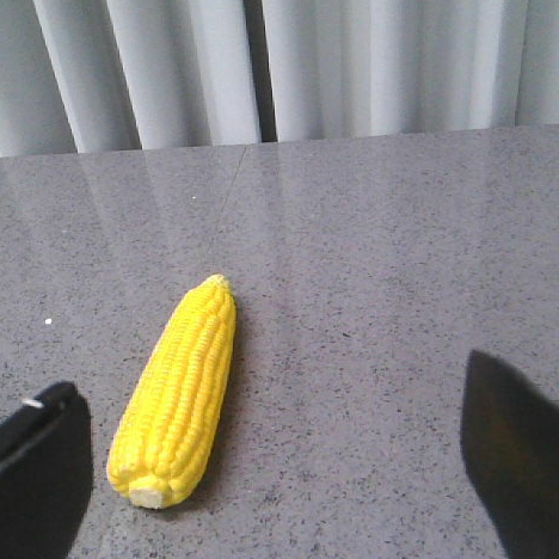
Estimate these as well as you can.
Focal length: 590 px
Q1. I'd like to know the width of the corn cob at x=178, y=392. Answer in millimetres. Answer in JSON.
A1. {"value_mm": 50}

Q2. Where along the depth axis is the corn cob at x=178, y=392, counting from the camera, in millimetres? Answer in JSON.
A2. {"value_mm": 321}

